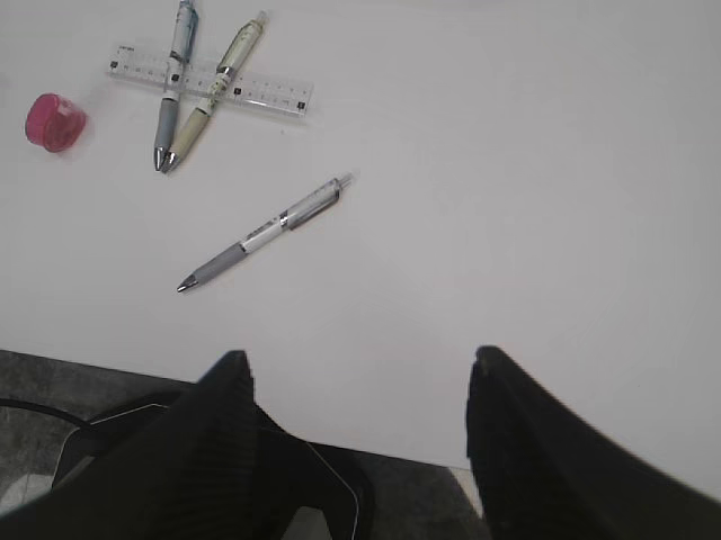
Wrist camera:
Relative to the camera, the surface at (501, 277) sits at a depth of 39.0 centimetres.
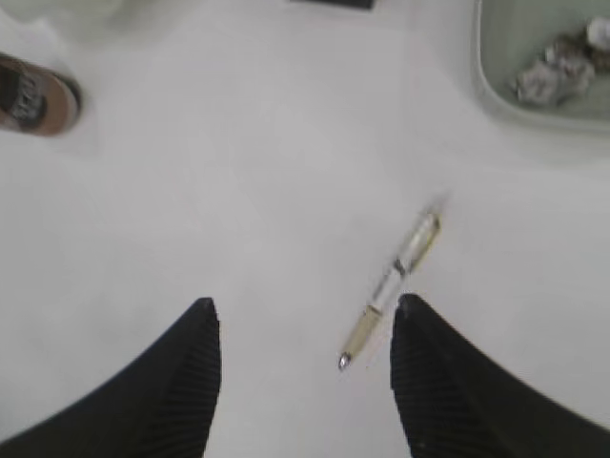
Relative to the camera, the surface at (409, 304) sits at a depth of 11.1 centimetres.
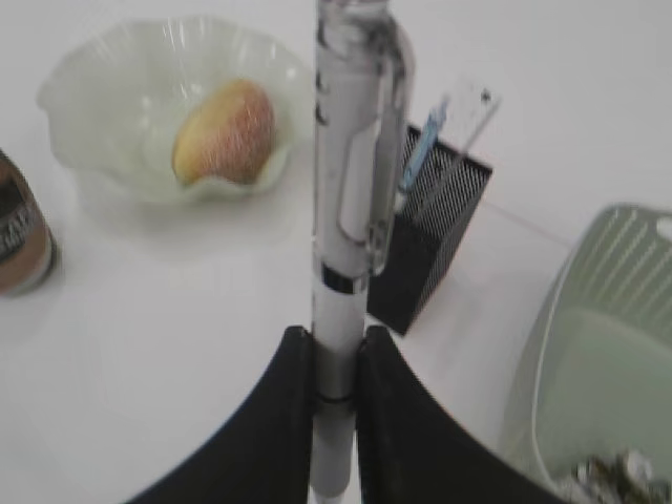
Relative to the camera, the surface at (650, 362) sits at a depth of 37.1 centimetres.
